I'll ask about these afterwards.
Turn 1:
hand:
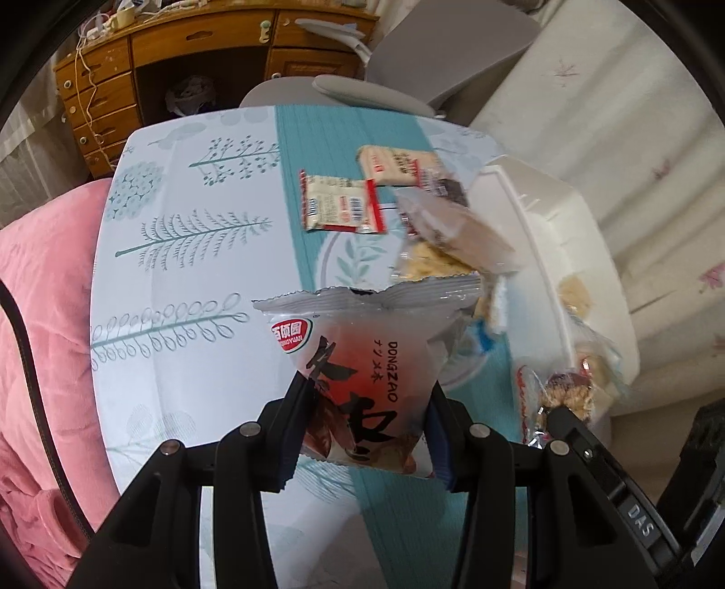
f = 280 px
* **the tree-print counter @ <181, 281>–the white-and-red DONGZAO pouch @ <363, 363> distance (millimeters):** 194
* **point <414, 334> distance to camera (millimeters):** 86
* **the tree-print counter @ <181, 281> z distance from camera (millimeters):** 203
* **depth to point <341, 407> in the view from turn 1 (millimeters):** 97
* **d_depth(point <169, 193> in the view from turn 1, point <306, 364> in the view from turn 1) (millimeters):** 127
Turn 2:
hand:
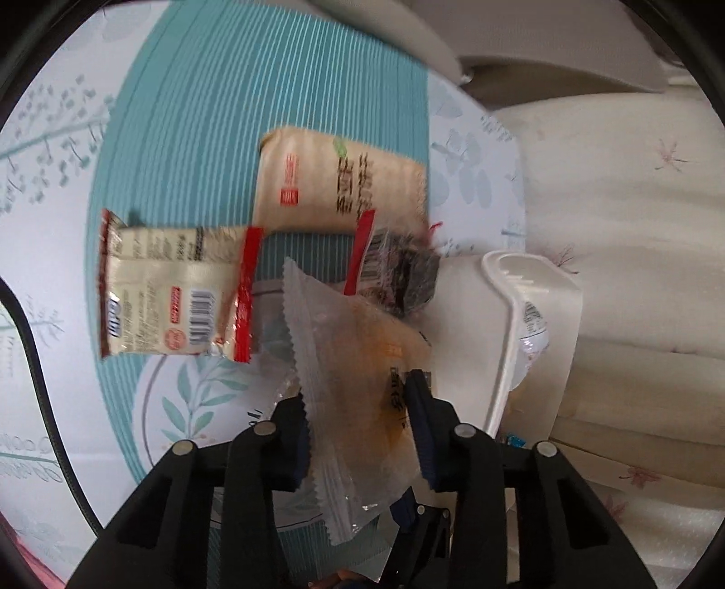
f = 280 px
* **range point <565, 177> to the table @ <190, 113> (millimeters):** 417
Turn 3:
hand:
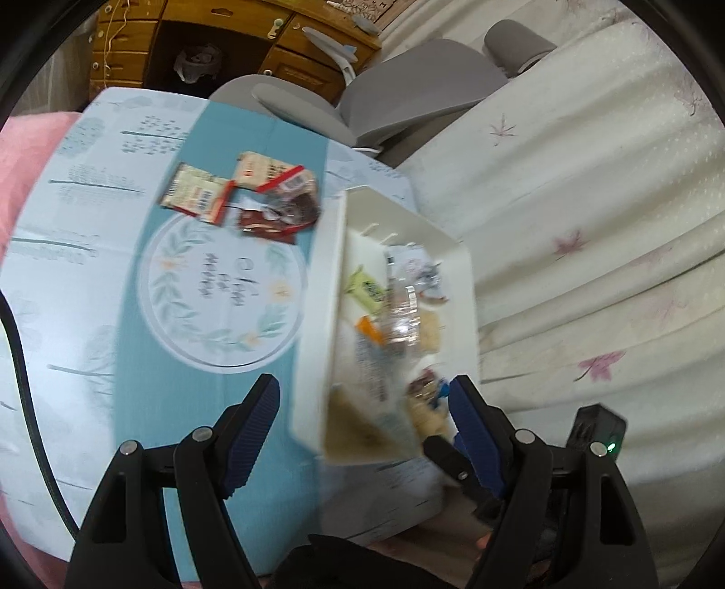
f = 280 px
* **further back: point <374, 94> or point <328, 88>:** point <328, 88>
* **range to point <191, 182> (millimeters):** 263
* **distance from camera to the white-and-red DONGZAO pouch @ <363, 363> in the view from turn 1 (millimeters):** 90
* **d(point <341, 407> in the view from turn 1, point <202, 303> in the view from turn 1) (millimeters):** 168
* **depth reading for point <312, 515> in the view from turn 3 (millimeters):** 259
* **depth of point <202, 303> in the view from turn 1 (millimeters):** 203
